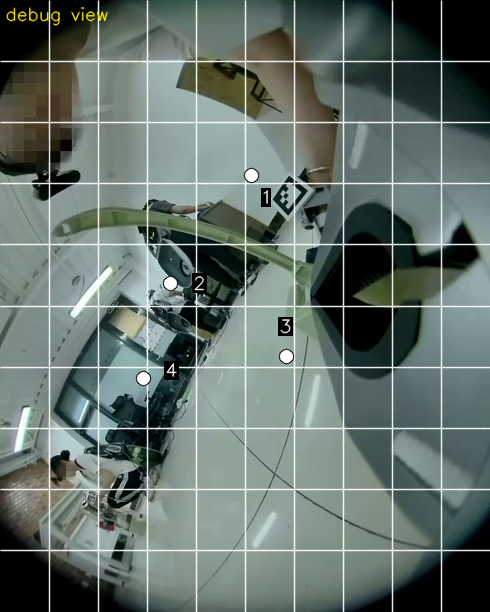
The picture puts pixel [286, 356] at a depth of 0.29 m.
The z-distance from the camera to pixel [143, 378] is 2.51 m.
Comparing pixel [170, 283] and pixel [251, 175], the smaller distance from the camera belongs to pixel [251, 175].
